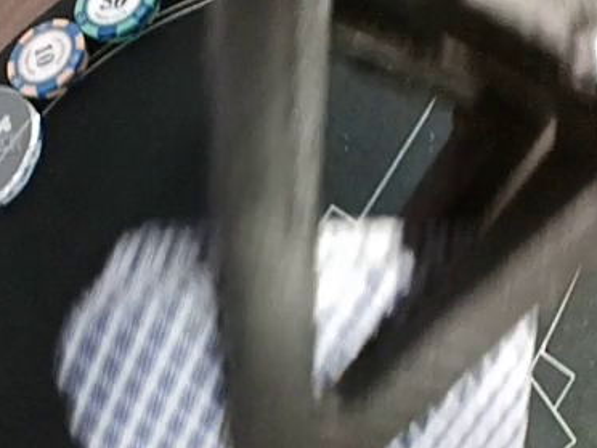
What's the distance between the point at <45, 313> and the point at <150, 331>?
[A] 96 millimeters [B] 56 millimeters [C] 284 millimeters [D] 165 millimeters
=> [D]
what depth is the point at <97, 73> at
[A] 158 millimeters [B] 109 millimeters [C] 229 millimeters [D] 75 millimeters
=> [C]
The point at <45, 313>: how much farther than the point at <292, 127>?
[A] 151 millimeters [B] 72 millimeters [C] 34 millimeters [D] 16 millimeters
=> [A]
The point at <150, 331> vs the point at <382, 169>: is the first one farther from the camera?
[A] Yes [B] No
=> [B]
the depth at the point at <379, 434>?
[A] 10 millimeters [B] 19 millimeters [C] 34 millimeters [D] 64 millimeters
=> [D]
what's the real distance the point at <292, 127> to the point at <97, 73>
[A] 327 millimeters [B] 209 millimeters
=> [B]
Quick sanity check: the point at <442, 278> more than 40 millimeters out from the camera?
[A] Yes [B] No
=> [A]
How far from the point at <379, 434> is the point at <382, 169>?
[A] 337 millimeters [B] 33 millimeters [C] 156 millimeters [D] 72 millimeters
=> [C]
